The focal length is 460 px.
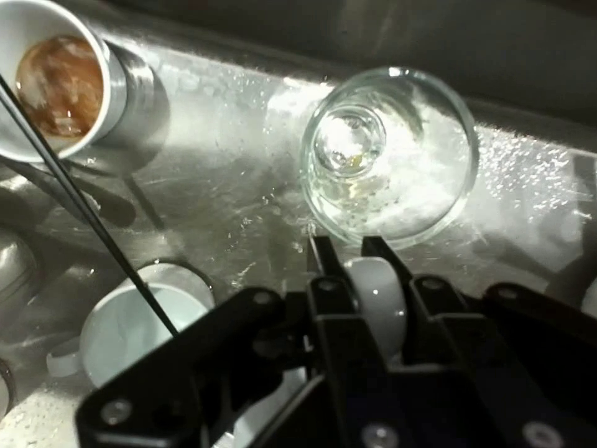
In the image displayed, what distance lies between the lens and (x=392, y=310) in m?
0.13

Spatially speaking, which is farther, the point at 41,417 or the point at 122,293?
the point at 41,417

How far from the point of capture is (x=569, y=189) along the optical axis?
0.36 metres

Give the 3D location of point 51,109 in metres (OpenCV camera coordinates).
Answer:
(-0.166, -0.077, 0.296)

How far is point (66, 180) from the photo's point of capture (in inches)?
9.79

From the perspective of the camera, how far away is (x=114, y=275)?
340mm

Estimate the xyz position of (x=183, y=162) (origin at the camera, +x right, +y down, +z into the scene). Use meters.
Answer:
(-0.084, -0.045, 0.327)

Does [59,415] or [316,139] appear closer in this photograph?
[316,139]

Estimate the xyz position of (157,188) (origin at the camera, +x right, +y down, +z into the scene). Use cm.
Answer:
(-10.4, -2.6, 33.0)

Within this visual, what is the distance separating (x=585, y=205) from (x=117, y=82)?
0.35m

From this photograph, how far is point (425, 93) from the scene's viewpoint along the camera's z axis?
0.726ft

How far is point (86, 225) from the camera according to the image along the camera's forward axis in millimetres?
329

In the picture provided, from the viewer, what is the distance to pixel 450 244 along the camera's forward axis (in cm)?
36.2

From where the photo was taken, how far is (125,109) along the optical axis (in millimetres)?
314

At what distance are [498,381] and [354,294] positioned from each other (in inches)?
2.24

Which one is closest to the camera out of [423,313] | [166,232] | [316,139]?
[423,313]

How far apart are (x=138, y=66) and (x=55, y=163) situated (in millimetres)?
100

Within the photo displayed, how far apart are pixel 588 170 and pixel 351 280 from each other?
0.985 ft

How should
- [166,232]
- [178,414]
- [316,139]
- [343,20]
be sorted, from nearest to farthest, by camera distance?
[178,414] < [316,139] < [343,20] < [166,232]

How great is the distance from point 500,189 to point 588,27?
0.12 meters

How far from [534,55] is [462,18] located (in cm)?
5.6

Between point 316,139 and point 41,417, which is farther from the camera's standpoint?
point 41,417

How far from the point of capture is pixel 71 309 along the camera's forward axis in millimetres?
341
